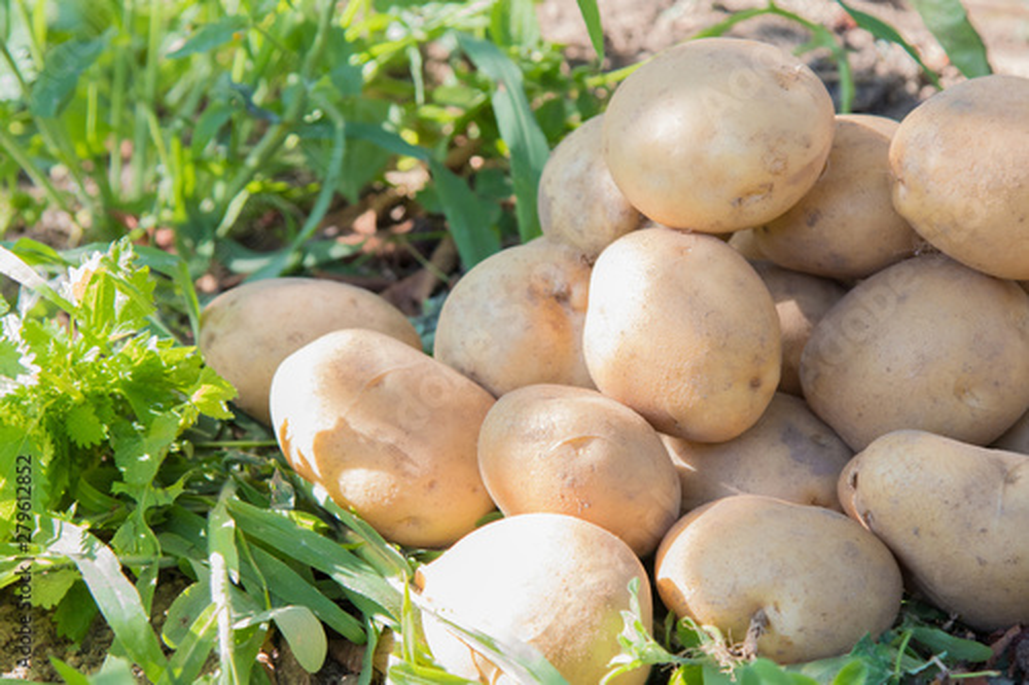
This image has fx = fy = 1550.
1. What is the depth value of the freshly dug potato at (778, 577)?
530mm.
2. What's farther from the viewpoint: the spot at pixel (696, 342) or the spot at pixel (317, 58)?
I'd go with the spot at pixel (317, 58).
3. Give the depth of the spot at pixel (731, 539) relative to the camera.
Close to 540mm.
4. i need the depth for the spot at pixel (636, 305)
It's roughly 566mm from the lens.
